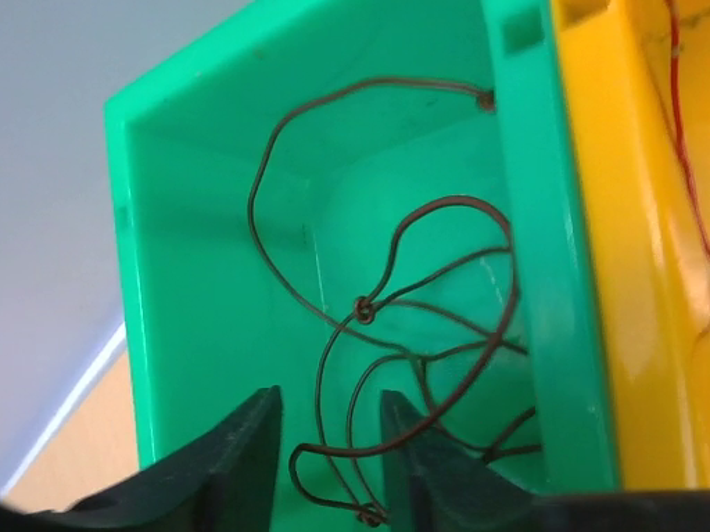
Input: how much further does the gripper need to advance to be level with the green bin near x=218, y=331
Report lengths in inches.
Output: Roughly 0.8 inches
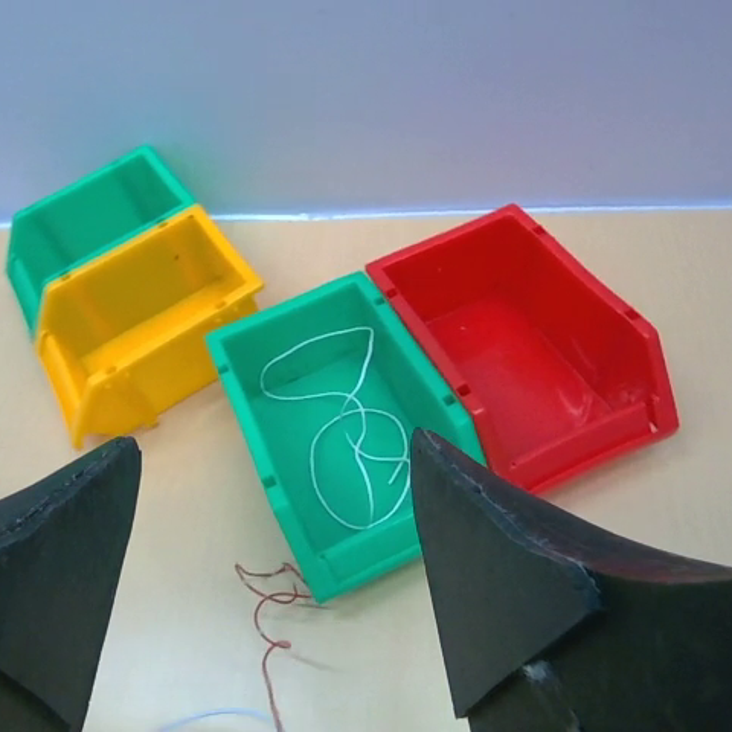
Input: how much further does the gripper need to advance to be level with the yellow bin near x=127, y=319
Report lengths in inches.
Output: Roughly 11.4 inches
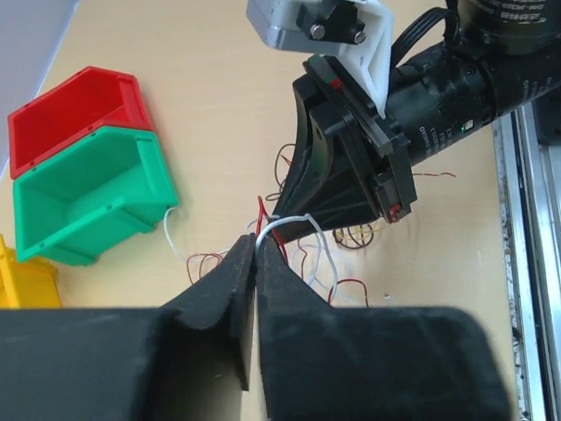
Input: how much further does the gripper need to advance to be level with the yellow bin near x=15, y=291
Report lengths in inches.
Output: Roughly 3.5 inches
